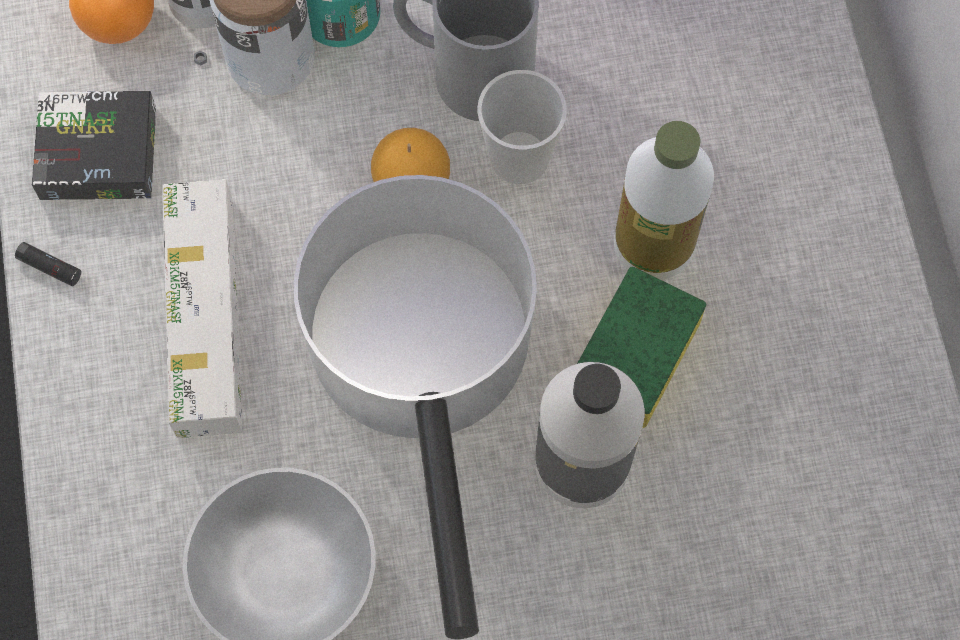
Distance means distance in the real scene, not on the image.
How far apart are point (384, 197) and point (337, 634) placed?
12.37 inches

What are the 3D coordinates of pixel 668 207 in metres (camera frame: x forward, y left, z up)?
(1.252, -0.130, 0.078)

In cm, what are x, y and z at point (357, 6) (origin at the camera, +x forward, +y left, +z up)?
(138.5, 9.4, 24.0)

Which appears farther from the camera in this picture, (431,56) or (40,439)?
(431,56)

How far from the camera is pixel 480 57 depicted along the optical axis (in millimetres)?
1322

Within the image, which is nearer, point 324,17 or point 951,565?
point 951,565

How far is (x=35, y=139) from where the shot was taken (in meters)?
1.38

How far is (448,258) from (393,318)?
6.4 cm

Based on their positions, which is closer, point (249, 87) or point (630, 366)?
point (630, 366)

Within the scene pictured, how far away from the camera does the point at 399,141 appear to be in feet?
4.43

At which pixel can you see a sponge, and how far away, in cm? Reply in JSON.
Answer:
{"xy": [646, 333], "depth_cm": 131.2}

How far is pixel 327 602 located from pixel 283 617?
0.03 metres

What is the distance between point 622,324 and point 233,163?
1.089ft

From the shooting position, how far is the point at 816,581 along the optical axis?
1287mm

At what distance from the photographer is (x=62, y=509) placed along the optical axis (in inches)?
51.37

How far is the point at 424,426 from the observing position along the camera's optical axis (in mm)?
1227

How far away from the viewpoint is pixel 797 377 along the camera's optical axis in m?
1.34

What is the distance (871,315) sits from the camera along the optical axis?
1.36 m

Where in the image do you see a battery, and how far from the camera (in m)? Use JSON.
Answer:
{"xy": [48, 264], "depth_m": 1.358}
